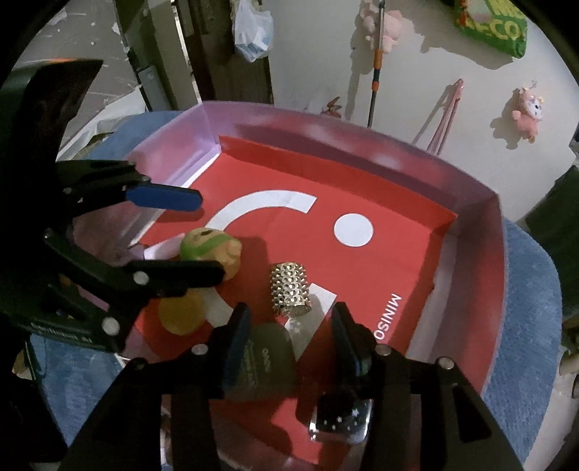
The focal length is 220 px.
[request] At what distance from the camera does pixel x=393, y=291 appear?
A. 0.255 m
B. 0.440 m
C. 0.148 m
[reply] C
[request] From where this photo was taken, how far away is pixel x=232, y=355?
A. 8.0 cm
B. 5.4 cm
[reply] A
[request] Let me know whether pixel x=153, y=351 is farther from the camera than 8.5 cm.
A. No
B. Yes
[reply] B
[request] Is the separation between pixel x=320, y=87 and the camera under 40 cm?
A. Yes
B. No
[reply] B
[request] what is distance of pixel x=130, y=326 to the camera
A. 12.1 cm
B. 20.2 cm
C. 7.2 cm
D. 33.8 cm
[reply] C
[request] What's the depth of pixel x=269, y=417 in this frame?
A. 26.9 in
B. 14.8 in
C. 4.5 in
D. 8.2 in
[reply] C
